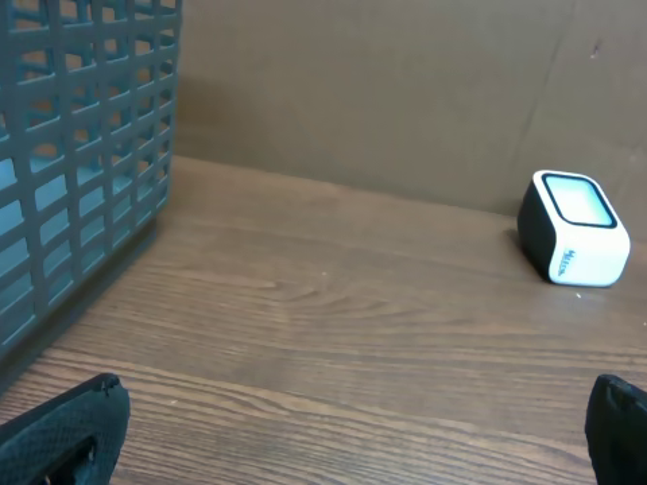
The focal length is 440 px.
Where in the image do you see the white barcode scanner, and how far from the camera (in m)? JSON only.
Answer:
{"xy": [573, 248], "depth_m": 0.443}

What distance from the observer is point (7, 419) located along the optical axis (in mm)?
265

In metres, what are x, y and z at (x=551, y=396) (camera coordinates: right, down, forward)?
(0.176, 0.119, 0.325)

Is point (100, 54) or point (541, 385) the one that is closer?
point (100, 54)

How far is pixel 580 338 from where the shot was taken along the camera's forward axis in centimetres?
38.8

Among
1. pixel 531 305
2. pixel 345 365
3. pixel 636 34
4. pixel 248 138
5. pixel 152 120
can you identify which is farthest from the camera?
pixel 248 138

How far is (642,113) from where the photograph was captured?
517mm

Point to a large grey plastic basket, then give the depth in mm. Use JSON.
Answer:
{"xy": [27, 175], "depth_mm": 234}

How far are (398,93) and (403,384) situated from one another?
387 mm

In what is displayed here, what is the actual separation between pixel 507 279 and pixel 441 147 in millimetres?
214

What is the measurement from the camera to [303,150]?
626mm

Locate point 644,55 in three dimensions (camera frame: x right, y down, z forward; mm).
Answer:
(379, -220, 488)

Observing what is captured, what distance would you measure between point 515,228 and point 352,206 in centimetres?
22.1

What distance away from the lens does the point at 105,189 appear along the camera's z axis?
309 millimetres

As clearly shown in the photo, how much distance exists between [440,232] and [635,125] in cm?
28.3

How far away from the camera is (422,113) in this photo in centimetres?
57.0

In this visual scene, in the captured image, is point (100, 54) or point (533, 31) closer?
point (100, 54)

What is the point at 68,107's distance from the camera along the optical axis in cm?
25.2

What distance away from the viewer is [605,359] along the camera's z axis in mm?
368
